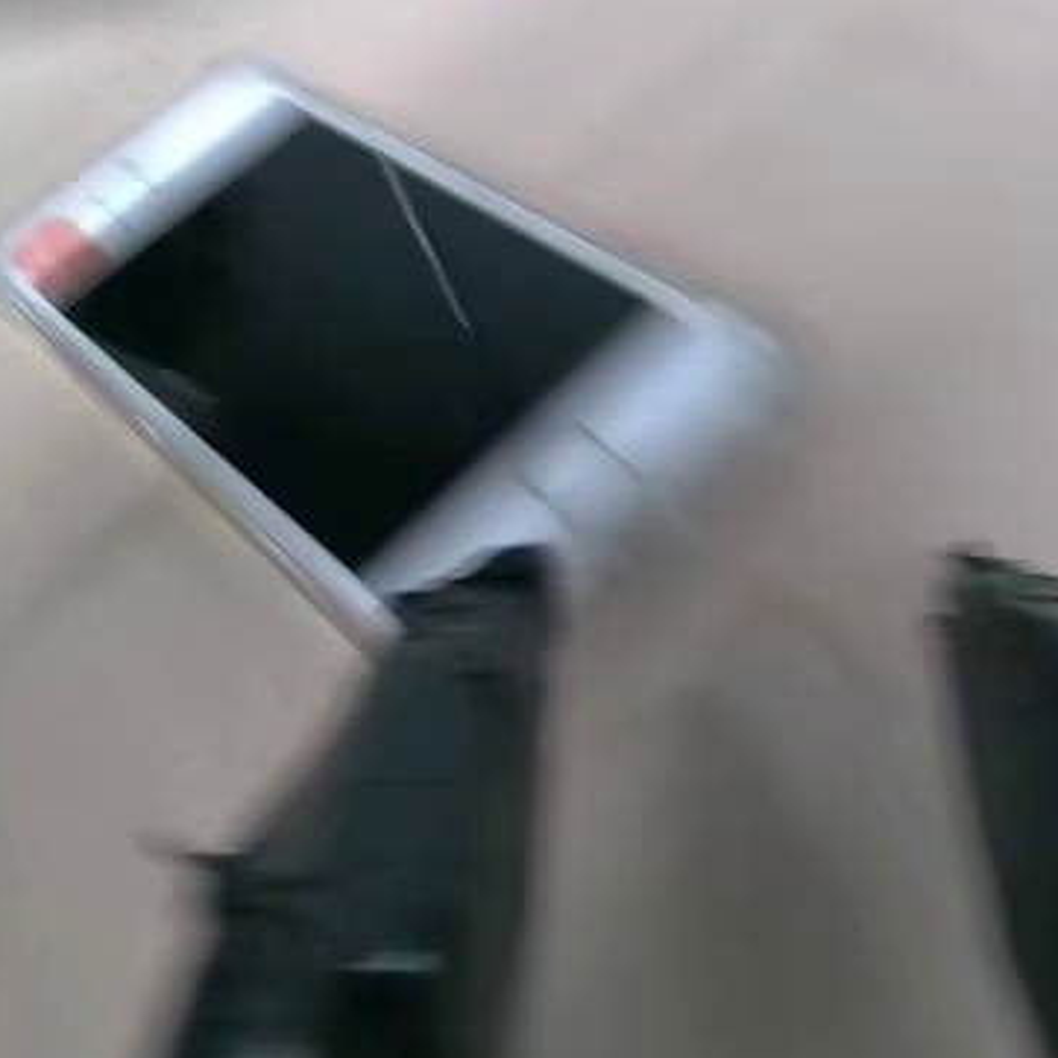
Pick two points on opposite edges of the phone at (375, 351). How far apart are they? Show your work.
Actual span ~ 6.1 cm
Opposite edges: (225, 511), (517, 202)
Apparent span = sqrt((517 - 225)**2 + (511 - 202)**2) = 425 px
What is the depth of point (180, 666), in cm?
14.5
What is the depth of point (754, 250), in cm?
15.8
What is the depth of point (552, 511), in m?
0.134
